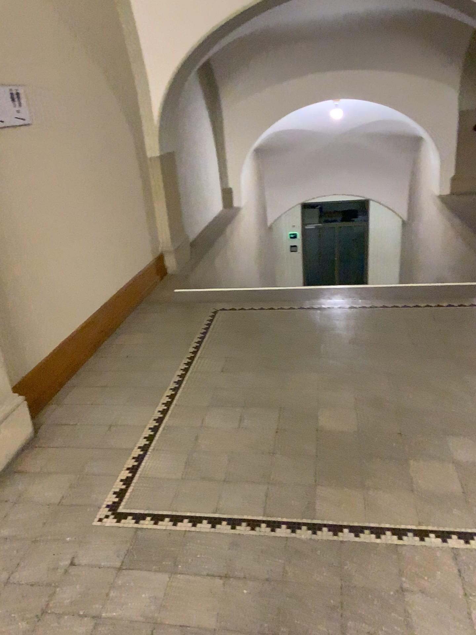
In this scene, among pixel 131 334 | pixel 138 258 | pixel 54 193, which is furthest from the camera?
pixel 138 258

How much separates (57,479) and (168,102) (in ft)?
12.0

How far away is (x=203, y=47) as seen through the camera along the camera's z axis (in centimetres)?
462

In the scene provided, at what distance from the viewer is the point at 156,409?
9.68ft

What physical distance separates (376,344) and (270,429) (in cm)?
113

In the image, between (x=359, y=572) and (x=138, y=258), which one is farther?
(x=138, y=258)

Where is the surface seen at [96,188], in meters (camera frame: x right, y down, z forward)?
(-1.04, -0.91, 3.90)

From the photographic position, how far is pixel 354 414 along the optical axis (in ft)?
8.97

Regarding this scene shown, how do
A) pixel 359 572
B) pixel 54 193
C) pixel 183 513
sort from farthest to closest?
1. pixel 54 193
2. pixel 183 513
3. pixel 359 572

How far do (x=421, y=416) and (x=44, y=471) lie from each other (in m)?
1.87

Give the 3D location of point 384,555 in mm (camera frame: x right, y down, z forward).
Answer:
(531, 882, 1893)

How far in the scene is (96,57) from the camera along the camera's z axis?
3.91m

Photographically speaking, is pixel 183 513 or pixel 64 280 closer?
pixel 183 513

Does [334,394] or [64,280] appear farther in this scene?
[64,280]

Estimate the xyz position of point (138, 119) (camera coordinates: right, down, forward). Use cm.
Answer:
(-88, -172, 472)

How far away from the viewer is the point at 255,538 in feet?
6.61

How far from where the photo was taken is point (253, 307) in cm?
430

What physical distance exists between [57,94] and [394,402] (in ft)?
9.10

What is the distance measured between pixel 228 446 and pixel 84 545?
0.81 meters

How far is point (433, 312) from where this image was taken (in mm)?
3889

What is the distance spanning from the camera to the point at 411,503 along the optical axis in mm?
2115

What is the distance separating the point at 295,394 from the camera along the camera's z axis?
2969 mm

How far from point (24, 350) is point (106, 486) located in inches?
40.4
